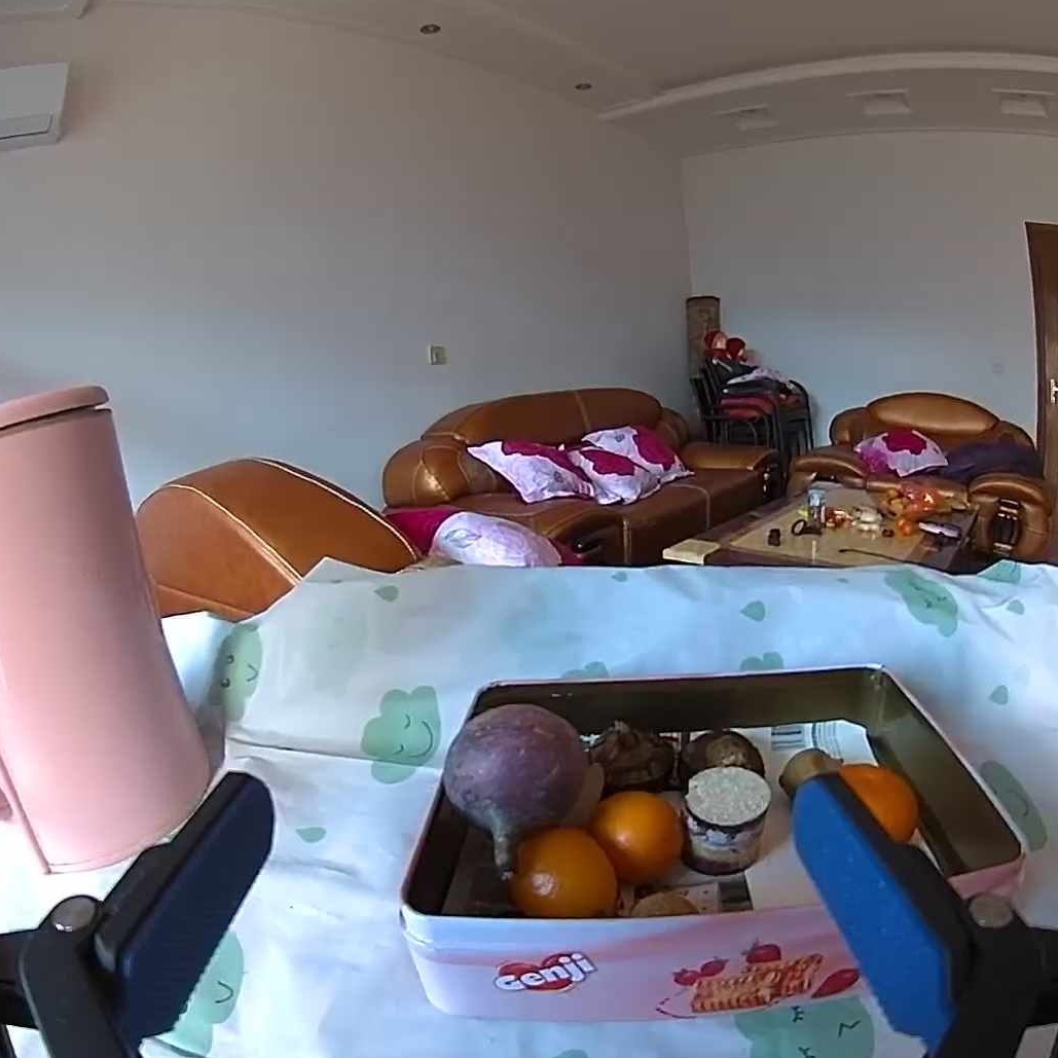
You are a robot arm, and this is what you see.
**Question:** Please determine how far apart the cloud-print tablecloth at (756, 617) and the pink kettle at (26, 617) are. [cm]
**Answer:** Looks like 36.1 cm.

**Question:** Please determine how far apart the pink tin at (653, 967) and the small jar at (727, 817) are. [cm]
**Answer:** Looks like 7.4 cm.

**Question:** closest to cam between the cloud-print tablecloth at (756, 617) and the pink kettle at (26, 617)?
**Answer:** Should be the pink kettle.

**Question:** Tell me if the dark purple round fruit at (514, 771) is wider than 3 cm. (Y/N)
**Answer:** Y

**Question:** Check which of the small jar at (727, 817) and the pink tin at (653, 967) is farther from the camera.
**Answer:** The farther one is the small jar.

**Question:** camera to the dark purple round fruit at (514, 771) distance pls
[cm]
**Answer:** Roughly 19.9 cm from the viewpoint.

